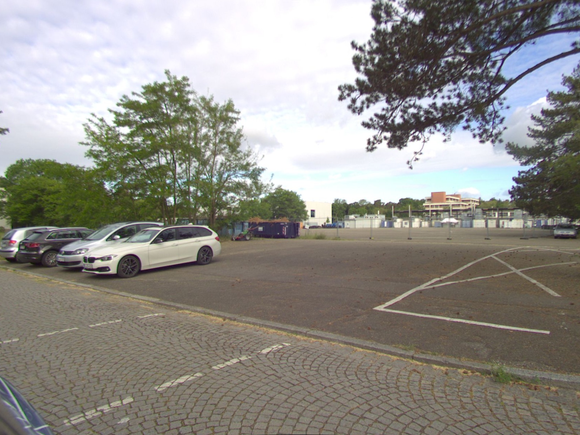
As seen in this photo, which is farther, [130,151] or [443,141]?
[130,151]

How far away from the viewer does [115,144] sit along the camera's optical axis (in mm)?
20687

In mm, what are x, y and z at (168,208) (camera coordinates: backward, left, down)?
(-23020, 7703, -563)

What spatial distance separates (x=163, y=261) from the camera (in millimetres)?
11604

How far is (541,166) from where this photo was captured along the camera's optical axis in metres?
36.9

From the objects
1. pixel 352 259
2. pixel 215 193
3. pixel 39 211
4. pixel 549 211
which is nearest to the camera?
pixel 352 259

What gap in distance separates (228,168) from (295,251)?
985 cm

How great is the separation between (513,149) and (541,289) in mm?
41447

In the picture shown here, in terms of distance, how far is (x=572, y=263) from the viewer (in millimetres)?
11182

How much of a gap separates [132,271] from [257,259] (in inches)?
191

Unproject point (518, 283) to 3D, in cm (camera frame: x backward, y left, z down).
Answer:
(-787, -504, 142)

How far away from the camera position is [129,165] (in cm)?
1995

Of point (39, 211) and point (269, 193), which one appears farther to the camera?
point (39, 211)

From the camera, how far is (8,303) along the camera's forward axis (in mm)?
7448

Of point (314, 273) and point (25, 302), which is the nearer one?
point (25, 302)

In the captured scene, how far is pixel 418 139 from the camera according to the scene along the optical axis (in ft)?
40.0

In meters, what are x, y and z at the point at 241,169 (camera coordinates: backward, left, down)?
(-25.04, 3.31, -3.24)

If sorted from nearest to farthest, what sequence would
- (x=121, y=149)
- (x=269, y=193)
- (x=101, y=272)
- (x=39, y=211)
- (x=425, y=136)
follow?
(x=101, y=272), (x=425, y=136), (x=121, y=149), (x=269, y=193), (x=39, y=211)

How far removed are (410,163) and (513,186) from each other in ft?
117

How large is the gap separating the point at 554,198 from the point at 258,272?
1518 inches

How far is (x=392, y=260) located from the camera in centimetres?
1258

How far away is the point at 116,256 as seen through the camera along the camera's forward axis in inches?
413

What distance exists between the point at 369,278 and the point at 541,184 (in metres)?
37.2
